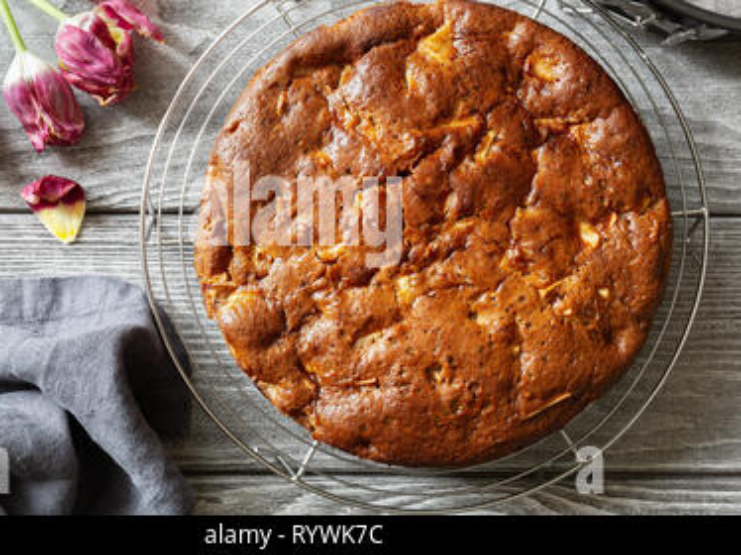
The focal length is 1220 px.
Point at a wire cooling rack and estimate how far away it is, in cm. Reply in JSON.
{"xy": [189, 177], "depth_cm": 67.4}
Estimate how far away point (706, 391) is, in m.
0.664
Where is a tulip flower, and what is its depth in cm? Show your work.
Position in the image: (104, 50)
Opposite edges: (82, 90), (127, 2)
Span in the image = √((127 − 82)² + (90 − 2)²) = 99 px
Actual span ≈ 5.3 cm
Depth = focal length × actual span ÷ span in the image = 1220 × 5.3 ÷ 99 = 65.3 cm
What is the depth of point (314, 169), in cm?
60.2
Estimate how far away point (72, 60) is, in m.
0.651
